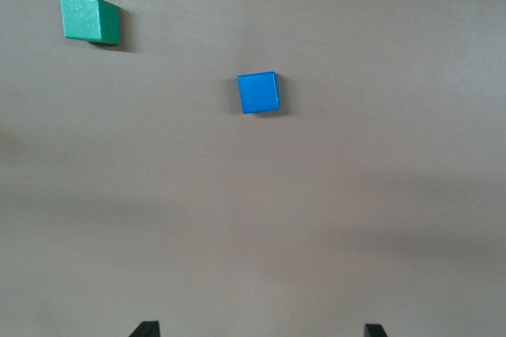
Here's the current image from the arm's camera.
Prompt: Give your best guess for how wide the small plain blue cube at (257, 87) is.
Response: approximately 5.1 cm

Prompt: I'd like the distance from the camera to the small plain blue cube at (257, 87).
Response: approximately 46.0 cm

